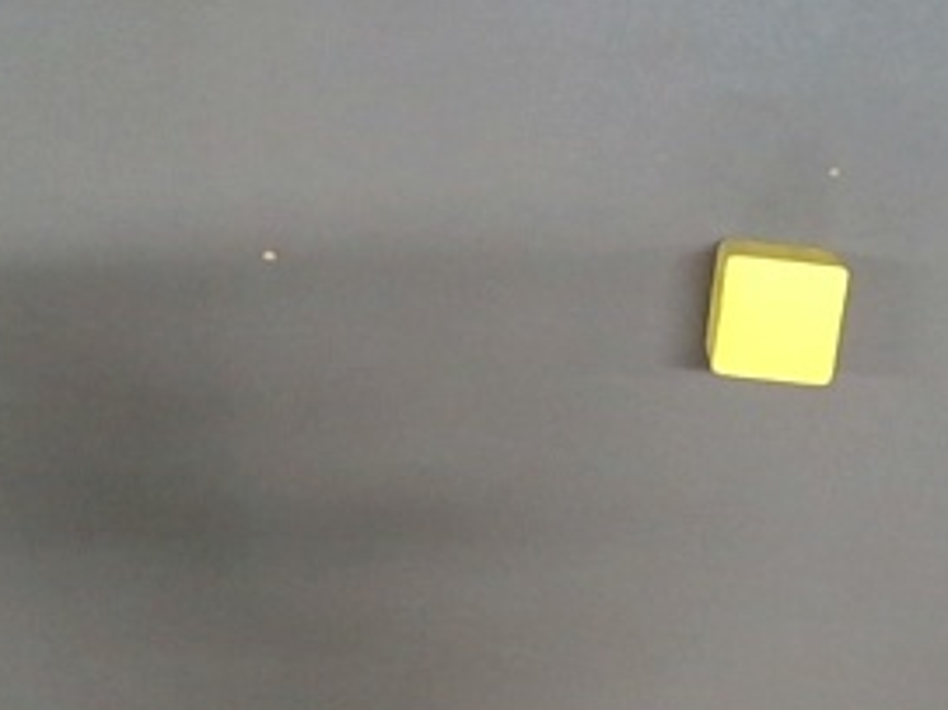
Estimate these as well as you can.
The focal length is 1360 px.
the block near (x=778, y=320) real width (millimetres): 55
